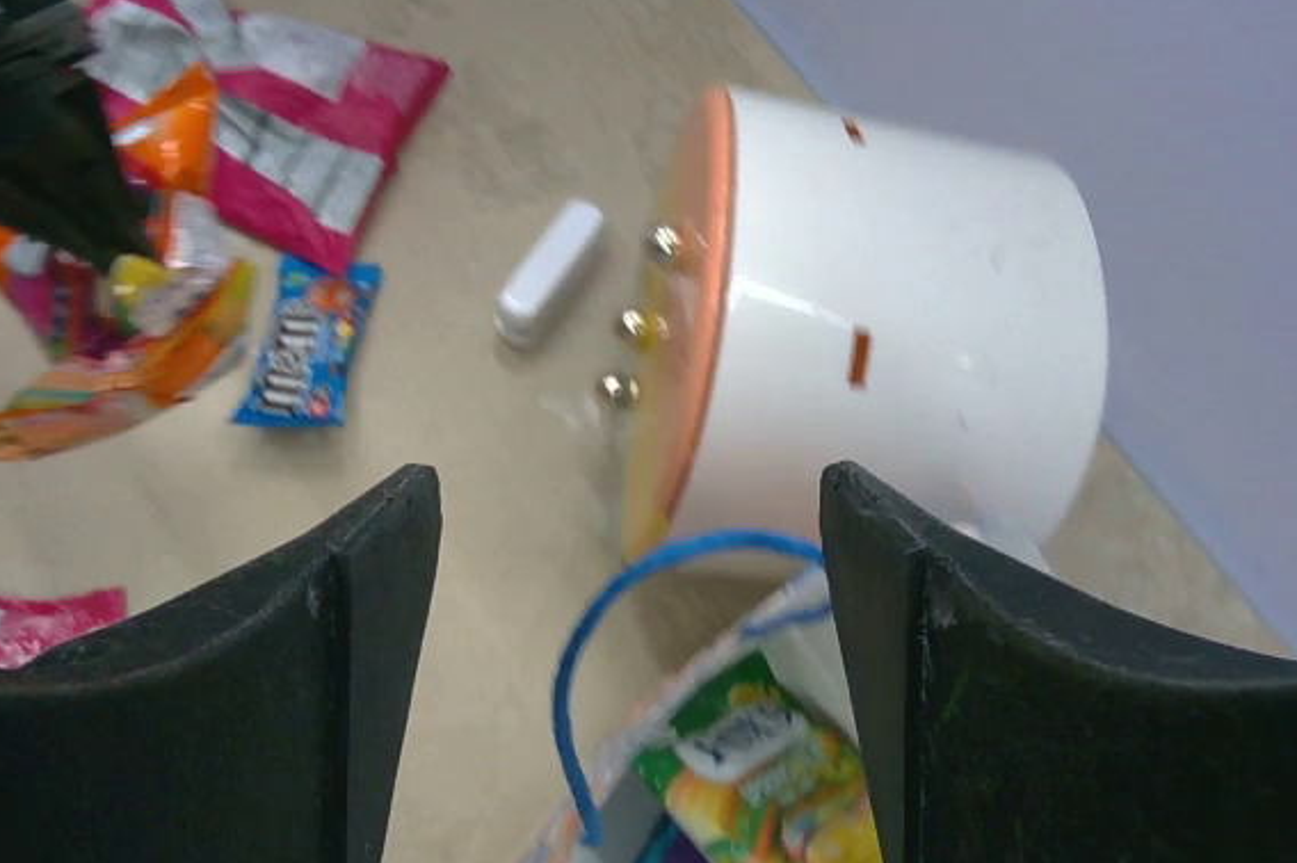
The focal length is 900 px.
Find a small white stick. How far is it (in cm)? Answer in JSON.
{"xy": [546, 270], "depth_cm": 57.7}
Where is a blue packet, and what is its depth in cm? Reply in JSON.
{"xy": [309, 343], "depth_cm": 54.7}
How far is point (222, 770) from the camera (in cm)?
7.1
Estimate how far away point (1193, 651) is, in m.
0.072
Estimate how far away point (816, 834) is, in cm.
41.6
